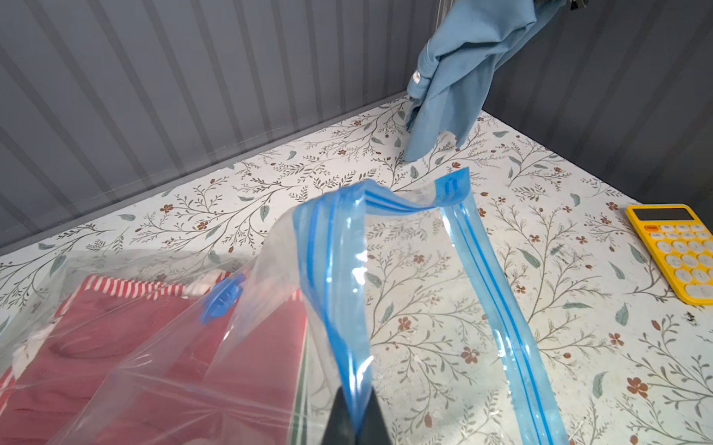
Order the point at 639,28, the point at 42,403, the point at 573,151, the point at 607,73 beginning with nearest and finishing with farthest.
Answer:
the point at 42,403
the point at 639,28
the point at 607,73
the point at 573,151

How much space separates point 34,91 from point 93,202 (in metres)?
0.170

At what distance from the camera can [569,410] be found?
302mm

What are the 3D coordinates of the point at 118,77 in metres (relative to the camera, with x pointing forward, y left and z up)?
(0.431, 0.331, 0.189)

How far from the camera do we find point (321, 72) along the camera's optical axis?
1.942 feet

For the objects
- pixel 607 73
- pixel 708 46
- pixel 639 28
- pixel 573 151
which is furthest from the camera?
pixel 573 151

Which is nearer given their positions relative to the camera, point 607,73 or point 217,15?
point 217,15

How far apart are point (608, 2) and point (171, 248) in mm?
700

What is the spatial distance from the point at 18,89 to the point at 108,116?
90 millimetres

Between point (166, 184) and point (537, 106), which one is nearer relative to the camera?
point (166, 184)

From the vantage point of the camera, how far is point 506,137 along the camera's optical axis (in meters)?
0.580

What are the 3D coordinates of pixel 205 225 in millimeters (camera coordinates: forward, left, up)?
(462, 226, -5)

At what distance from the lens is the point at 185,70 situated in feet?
1.541

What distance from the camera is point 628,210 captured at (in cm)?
44.3

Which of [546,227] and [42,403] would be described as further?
[546,227]

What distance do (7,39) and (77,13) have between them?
7.9 cm

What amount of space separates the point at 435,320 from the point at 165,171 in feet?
1.636

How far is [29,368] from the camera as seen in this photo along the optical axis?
0.959 feet

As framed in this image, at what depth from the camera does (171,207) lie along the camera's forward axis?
0.485 metres

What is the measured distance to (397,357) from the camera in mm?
337

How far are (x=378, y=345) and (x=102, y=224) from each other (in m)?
0.445

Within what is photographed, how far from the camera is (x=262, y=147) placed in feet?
1.903

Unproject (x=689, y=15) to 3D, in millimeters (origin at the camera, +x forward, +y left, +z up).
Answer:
(389, -410, 239)
